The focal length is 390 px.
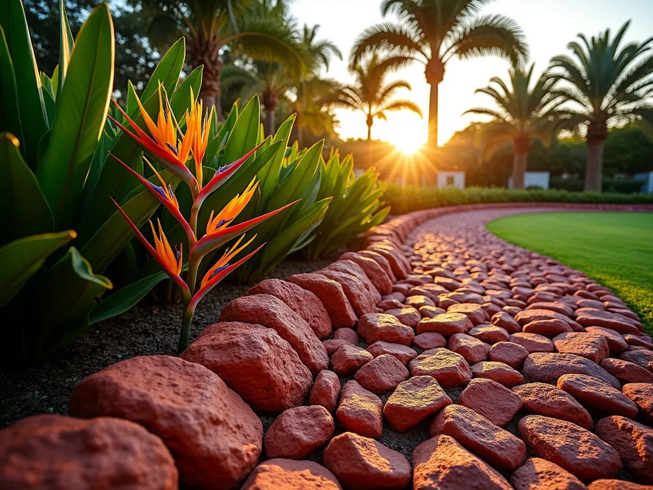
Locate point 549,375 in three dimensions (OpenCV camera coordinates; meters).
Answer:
(0.63, 0.37, 1.10)

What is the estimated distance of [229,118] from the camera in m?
1.75

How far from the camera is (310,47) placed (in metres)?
15.6

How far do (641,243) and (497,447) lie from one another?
4.18m

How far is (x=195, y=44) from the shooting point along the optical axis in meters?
7.62

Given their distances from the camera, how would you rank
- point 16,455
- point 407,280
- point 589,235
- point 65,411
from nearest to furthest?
1. point 16,455
2. point 65,411
3. point 407,280
4. point 589,235

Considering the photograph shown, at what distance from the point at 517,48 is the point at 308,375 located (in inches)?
450

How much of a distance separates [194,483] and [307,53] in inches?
340

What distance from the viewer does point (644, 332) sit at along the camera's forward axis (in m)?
1.50

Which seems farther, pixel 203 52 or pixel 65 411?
pixel 203 52

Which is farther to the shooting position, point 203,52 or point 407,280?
point 203,52

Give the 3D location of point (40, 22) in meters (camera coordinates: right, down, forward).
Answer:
(-8.61, -6.71, 11.84)

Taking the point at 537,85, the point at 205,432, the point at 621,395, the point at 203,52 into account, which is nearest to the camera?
the point at 205,432

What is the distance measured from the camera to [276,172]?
4.98 ft

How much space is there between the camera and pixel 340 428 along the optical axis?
2.90 ft

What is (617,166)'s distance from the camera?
2703 centimetres

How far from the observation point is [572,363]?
1.13m

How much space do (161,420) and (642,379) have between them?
1234 millimetres

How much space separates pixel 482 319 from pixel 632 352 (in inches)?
18.4

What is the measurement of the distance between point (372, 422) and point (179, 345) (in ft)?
1.60

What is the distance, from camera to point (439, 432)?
864 mm

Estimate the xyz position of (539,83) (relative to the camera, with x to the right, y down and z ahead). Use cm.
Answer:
(879, -663, 1619)

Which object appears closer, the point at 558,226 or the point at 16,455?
the point at 16,455
